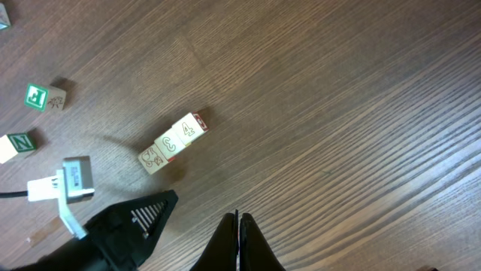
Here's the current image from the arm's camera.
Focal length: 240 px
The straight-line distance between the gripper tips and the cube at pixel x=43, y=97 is 34.1 cm.
